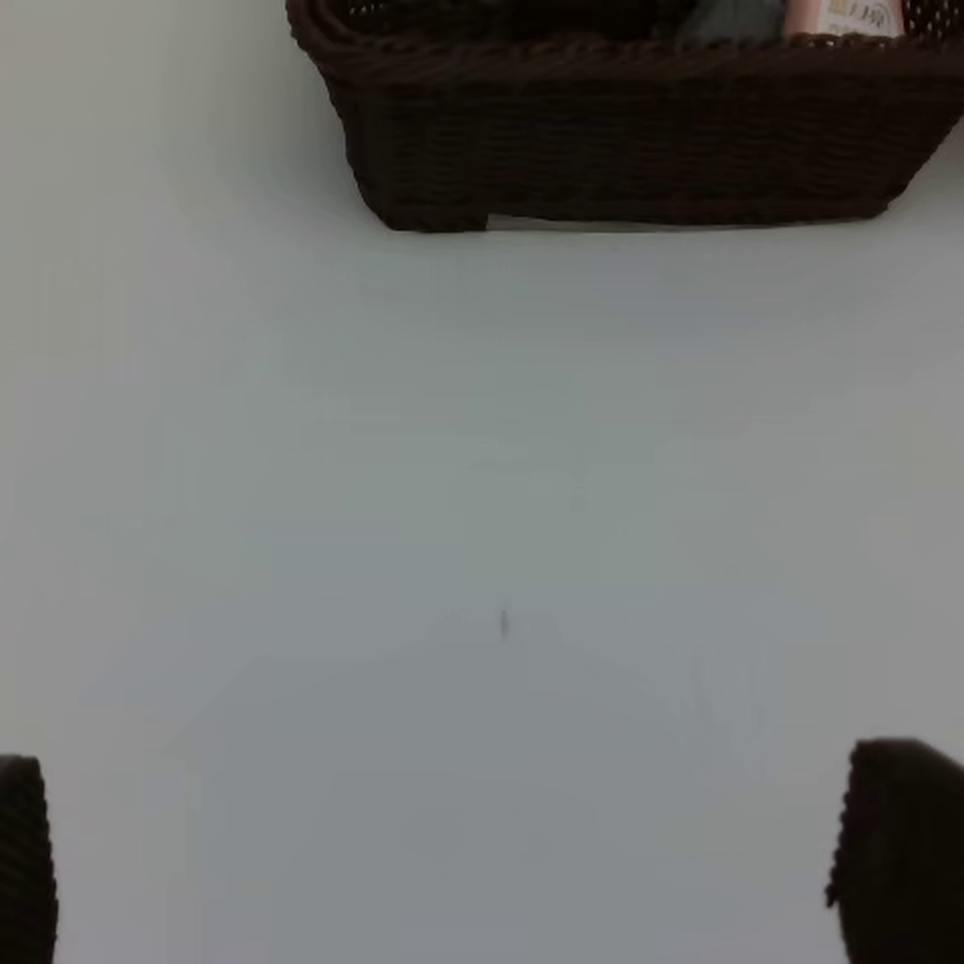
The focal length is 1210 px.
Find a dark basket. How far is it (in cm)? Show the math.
Pixel: (643, 141)
Endpoints: (338, 116), (960, 116)
Apparent span = 960 − 338 = 622 px
Real span ≈ 24.3 cm
Distance from the camera = focal length × real span / apparent span = 1210 × 24.3 / 622 = 47.3 cm
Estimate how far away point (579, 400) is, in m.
0.47
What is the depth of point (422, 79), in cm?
44.6
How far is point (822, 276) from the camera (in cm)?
51.9
